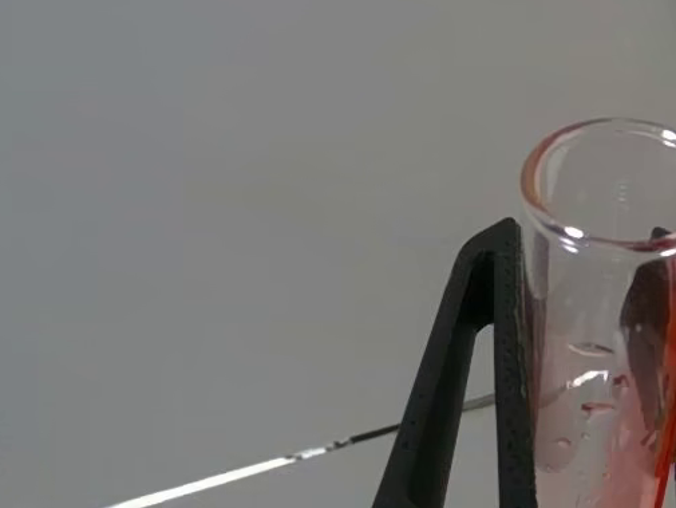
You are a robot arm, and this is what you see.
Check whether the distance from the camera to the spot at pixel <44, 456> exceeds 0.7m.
no
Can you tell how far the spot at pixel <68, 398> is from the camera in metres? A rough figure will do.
about 0.41m
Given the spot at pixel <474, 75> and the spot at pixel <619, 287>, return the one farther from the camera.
the spot at pixel <474, 75>
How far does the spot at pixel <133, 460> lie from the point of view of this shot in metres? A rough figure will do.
about 0.40m
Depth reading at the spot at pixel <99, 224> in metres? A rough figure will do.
about 0.41m
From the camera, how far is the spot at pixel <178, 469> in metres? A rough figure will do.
about 0.40m
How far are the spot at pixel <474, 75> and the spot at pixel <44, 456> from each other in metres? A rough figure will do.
about 0.26m
